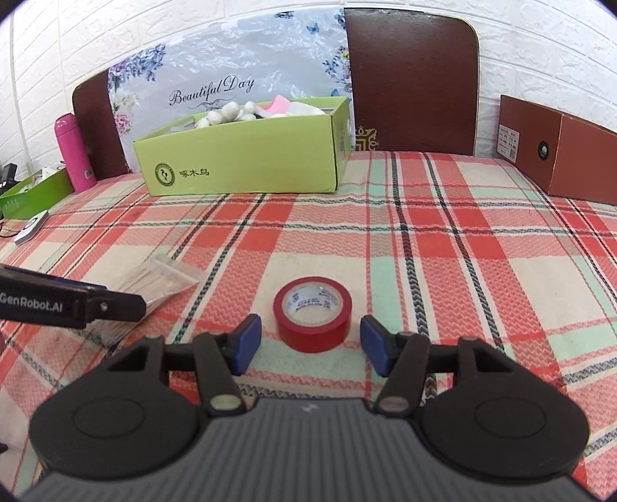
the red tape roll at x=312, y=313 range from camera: 16.6 cm
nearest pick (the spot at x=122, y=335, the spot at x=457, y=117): the spot at x=122, y=335
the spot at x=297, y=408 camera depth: 5.5 cm
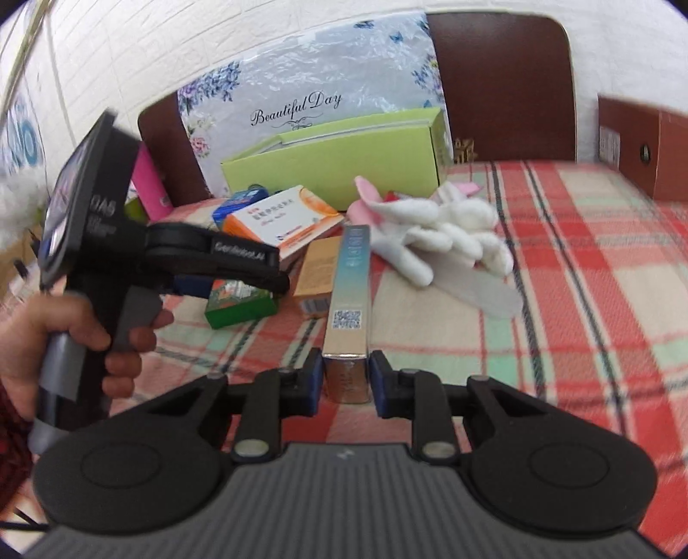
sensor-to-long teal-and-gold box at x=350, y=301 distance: 15.8 cm
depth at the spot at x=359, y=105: 44.1 cm
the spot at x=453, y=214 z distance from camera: 23.0 cm
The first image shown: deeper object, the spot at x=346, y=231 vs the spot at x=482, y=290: the spot at x=346, y=231
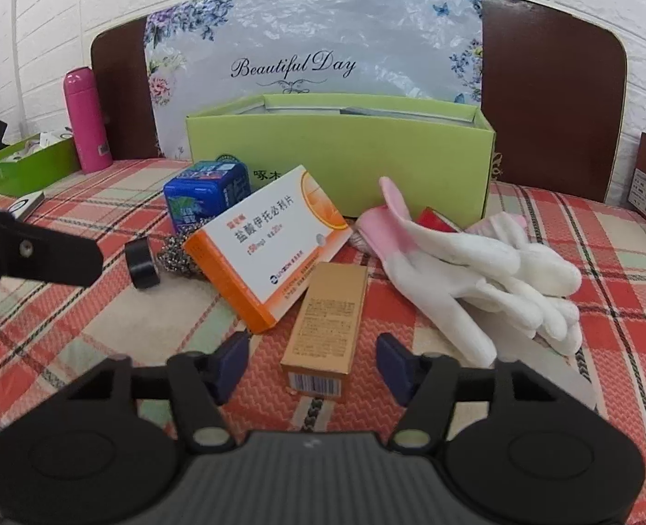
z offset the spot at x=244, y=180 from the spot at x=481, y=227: 4.6 cm
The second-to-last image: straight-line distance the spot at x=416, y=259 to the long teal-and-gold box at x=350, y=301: 9.6 cm
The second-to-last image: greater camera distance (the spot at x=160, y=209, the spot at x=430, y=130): the spot at x=160, y=209
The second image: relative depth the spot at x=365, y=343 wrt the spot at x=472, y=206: -8.7 cm
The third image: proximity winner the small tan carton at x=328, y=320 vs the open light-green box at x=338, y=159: the small tan carton
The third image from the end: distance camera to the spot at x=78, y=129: 45.3 cm
